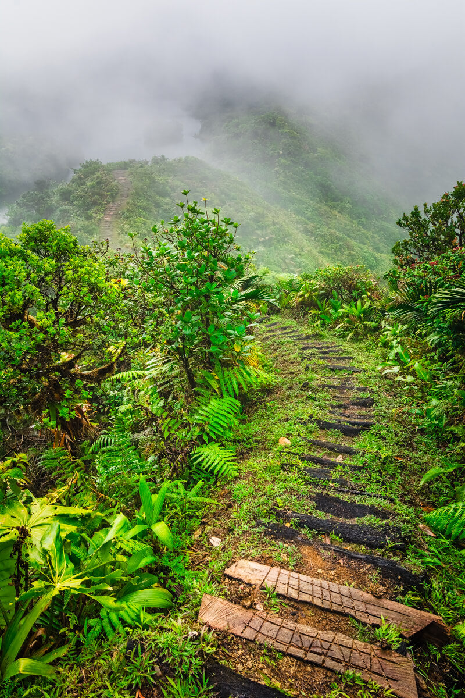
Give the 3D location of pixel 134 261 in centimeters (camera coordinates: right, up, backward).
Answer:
(-154, 138, -475)

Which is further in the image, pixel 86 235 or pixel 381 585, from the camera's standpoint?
pixel 86 235

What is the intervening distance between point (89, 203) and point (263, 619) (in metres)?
21.8

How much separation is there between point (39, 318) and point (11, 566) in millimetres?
2413

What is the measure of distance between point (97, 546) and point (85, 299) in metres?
2.77

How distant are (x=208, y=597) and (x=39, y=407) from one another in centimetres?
324

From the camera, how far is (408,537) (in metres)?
2.08

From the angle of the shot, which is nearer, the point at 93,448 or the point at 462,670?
the point at 462,670

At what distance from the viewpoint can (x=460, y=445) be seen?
109 inches

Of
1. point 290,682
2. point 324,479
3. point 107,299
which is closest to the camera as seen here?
point 290,682

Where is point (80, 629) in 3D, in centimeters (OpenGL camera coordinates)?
(-82, -151, -163)

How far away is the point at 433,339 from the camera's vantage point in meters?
3.93

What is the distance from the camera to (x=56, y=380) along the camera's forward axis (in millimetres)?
3699

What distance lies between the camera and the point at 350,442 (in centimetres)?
314

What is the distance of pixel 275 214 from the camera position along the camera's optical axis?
2367 cm

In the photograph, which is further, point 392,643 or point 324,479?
point 324,479

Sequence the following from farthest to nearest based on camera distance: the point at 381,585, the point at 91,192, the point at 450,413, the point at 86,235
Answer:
the point at 91,192, the point at 86,235, the point at 450,413, the point at 381,585

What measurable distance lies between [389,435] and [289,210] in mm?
27204

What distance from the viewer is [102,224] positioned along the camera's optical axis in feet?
55.5

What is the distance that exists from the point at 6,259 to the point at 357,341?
5.83 metres

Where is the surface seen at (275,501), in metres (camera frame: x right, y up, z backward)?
(0.35, -1.21, -2.41)

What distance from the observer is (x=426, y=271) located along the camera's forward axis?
16.3 feet

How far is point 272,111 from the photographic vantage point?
40250 mm
